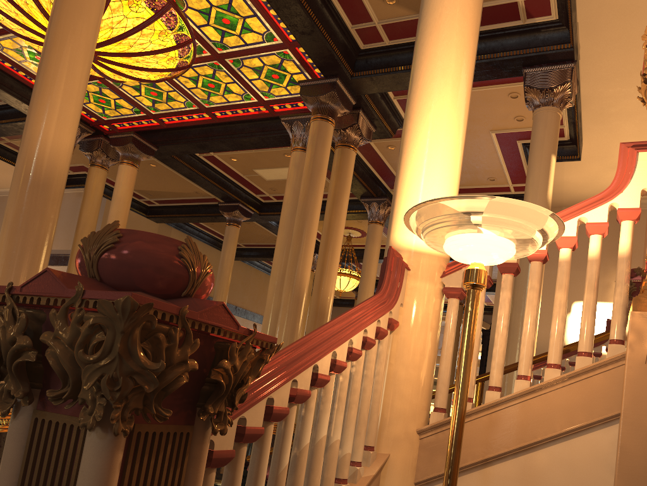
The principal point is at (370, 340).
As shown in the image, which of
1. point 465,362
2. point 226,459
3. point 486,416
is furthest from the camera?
point 486,416

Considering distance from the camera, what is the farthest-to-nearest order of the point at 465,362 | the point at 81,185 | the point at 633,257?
the point at 81,185 → the point at 633,257 → the point at 465,362

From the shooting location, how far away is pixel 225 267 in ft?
44.9

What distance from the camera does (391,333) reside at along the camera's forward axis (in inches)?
108

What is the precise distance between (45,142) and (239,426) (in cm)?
374

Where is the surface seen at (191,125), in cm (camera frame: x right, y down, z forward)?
(-340, -410, 1046)

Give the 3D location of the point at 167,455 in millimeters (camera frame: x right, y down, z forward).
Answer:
(-424, 245, 1179)

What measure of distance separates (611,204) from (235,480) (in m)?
2.08

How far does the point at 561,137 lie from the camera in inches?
365

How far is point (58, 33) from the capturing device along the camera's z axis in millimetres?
4253

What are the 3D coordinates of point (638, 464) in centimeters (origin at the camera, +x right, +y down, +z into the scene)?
(110, 50, 221)

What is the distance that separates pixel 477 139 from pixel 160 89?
5575 mm

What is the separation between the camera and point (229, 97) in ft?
30.7

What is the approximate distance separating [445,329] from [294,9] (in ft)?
18.6

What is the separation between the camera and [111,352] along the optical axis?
0.97 m

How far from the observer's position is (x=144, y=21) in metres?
7.17

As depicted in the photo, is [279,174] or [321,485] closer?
[321,485]

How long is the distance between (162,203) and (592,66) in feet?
39.1

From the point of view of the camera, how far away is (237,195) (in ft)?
44.4

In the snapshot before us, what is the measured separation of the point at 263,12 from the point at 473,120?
375cm

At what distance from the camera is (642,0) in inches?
250

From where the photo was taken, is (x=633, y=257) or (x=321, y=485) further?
(x=633, y=257)

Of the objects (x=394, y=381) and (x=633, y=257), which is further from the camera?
(x=633, y=257)
